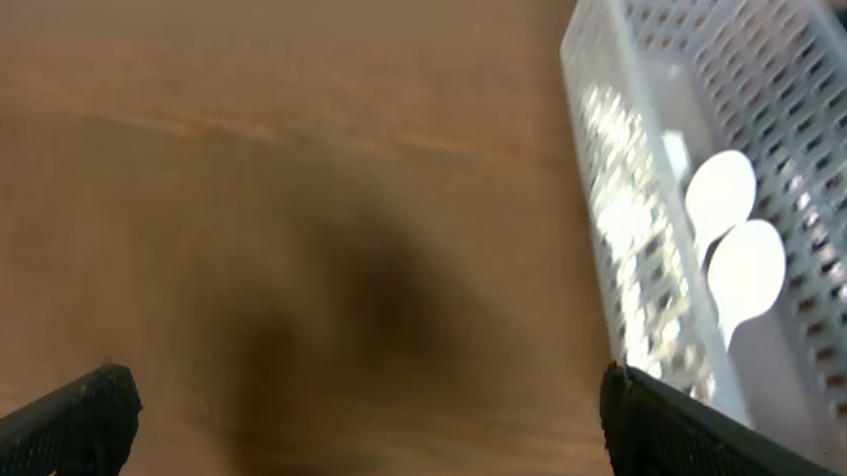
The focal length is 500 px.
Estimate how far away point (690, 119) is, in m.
0.357
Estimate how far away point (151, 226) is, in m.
0.281
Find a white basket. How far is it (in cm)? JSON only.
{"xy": [704, 55], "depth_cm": 37.0}
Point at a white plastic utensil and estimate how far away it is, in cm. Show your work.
Position in the image: (748, 267)
Endpoints: (736, 226), (758, 315)
Size in the image = sqrt((758 - 736)^2 + (315 - 226)^2) = 92 px
Physical size: about 5.2 cm
Distance = focal length * physical size / size in the image = 500 * 5.2 / 92 = 28.3 cm
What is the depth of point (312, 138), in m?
0.324
